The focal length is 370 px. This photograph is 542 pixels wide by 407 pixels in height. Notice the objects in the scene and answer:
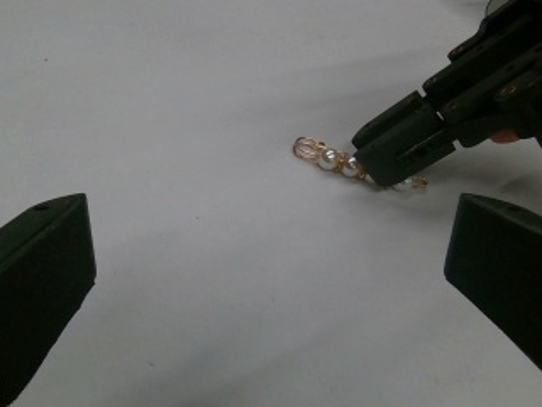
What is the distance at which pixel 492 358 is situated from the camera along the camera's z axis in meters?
0.159

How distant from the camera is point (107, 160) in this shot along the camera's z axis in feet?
0.578

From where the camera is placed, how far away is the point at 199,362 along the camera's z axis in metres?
0.130

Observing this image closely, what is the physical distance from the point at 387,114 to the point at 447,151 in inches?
1.50

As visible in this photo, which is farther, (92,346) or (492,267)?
(92,346)

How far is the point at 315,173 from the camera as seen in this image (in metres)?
0.203

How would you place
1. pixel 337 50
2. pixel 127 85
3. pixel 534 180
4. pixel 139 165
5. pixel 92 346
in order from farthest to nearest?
pixel 337 50 → pixel 534 180 → pixel 127 85 → pixel 139 165 → pixel 92 346

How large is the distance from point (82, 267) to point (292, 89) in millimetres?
198

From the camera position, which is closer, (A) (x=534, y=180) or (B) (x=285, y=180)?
(B) (x=285, y=180)

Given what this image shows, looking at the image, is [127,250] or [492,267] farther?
[127,250]

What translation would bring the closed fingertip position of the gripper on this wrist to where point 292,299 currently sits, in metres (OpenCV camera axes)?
(0.007, 0.038, 0.043)

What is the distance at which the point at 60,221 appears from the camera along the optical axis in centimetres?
7.3

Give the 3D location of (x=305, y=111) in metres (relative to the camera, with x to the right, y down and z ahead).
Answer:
(0.021, -0.058, 0.235)

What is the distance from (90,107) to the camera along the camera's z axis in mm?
195

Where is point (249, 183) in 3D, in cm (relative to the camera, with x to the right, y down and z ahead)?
(-1.1, -1.0, 18.8)

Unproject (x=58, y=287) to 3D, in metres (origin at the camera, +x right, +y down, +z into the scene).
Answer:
(-0.044, 0.017, 0.072)

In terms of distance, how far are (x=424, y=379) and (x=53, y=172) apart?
0.599ft

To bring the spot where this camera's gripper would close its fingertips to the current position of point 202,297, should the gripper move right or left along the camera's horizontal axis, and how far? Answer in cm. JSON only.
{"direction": "left", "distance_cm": 3.0}

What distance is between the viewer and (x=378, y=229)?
0.619ft

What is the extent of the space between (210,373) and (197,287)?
3.3 cm

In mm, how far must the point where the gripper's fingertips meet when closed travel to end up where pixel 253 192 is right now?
74

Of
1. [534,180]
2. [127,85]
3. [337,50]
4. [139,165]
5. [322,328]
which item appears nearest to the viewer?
[322,328]

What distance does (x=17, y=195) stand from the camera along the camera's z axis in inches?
6.04

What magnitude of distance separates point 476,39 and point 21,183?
0.232 meters

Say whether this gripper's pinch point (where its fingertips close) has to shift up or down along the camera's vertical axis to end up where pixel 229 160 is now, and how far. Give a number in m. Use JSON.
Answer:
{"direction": "up", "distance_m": 0.025}

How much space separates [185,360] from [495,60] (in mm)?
193

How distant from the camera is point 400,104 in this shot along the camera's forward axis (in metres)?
0.197
